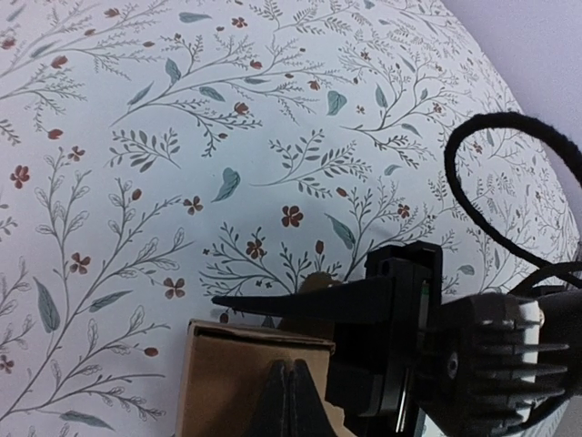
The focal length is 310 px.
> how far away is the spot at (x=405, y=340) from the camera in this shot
Around 11.5 cm.
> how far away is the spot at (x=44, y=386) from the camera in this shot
Around 12.7 cm.
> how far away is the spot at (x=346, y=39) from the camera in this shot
Around 30.9 cm.
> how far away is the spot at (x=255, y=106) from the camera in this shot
Around 23.7 cm.
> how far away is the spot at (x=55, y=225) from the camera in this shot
Around 16.0 cm.
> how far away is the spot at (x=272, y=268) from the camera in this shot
Around 20.2 cm.
